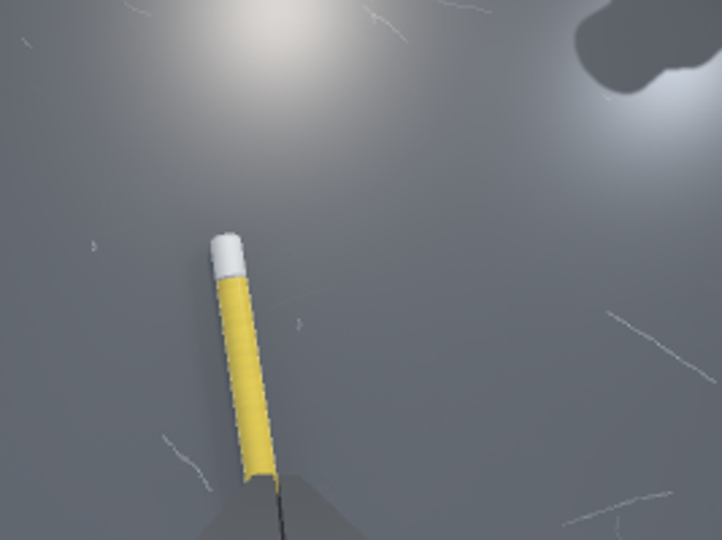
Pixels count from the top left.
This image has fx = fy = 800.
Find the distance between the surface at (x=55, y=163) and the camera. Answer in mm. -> 253mm.
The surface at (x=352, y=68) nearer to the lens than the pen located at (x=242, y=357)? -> No.
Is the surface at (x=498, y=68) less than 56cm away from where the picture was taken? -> Yes.
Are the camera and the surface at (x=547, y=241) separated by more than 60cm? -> No.
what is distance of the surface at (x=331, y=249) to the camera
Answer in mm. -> 264mm.
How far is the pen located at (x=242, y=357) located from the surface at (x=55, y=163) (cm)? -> 9.2cm.
